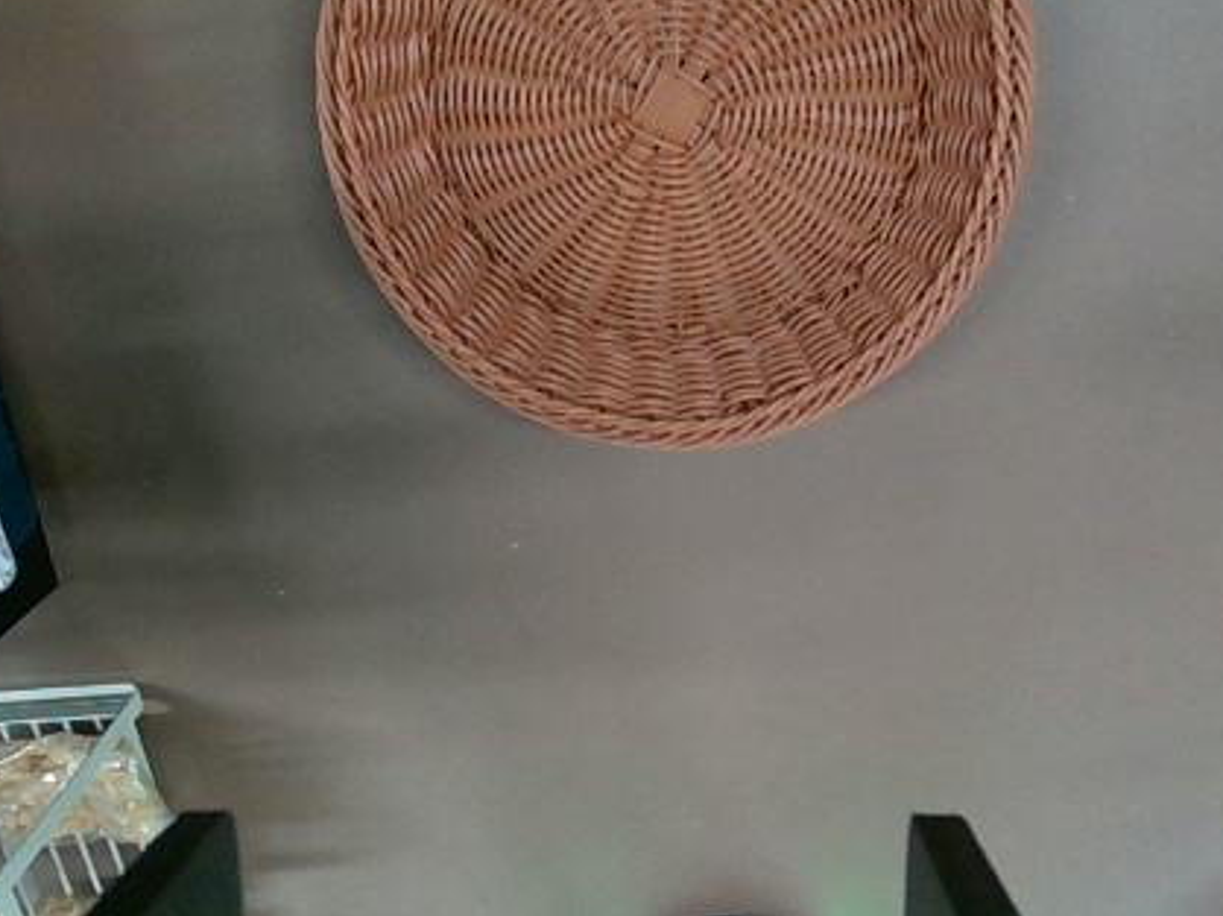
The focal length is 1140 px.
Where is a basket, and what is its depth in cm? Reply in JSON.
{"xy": [674, 51], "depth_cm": 49.3}
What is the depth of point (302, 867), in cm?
72.0
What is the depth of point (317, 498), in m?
0.608
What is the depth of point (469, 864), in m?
0.714
